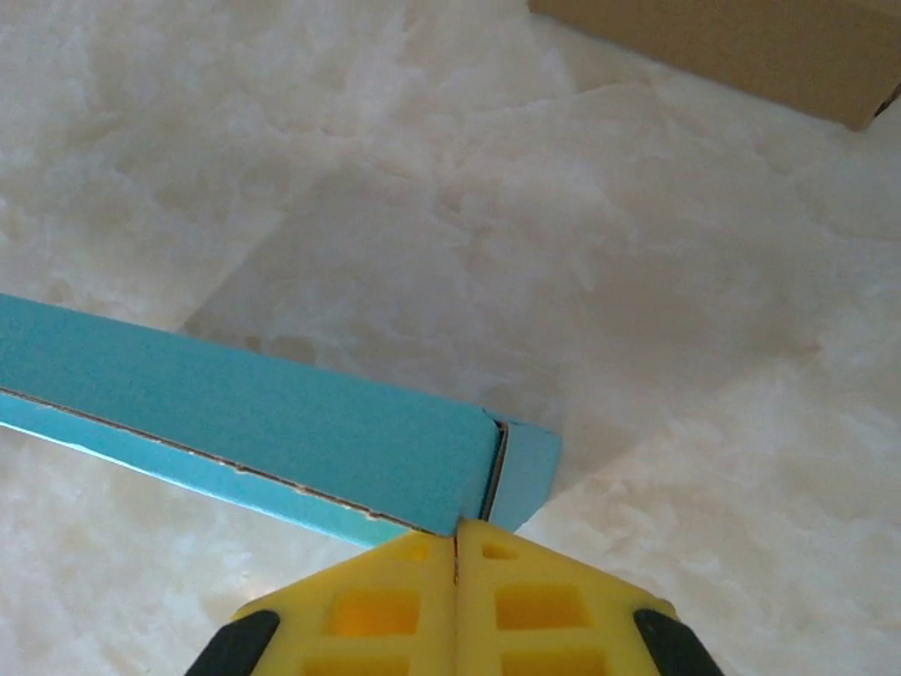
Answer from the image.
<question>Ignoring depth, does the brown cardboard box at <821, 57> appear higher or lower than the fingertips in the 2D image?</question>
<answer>The brown cardboard box at <821, 57> is higher in the 2D image.</answer>
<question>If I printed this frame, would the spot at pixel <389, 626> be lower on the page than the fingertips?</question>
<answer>Yes.</answer>
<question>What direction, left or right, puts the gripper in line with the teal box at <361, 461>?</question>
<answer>Left for the teal box at <361, 461>.</answer>
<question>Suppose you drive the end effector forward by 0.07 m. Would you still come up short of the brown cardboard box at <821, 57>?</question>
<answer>Yes.</answer>
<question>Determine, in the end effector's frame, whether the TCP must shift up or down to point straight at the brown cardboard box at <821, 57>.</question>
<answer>Move the gripper up.</answer>
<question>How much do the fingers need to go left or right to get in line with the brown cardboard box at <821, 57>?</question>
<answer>My estimate is 0.13 m to the right.</answer>
